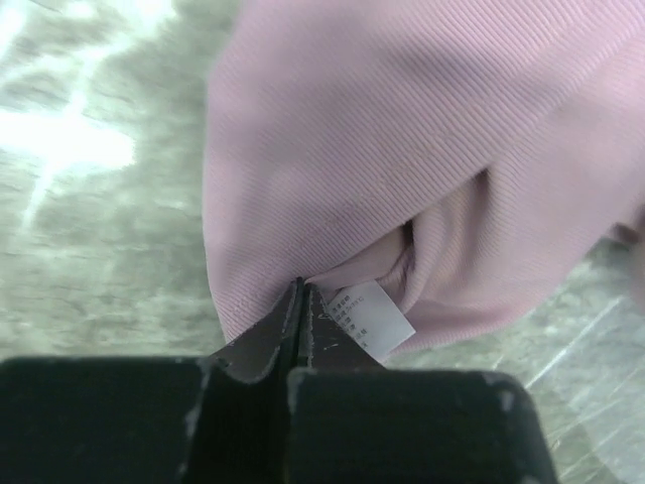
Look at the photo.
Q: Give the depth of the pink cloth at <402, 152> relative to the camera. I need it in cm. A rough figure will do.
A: About 12 centimetres.
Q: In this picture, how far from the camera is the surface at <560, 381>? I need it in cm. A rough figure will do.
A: About 24 centimetres.
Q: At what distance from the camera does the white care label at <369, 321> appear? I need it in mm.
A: About 146 millimetres.
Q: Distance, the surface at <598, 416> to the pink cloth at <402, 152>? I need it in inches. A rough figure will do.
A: About 11 inches.
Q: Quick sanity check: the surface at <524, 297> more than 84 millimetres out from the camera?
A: Yes.
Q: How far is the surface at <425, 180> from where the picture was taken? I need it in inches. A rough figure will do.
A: About 5 inches.
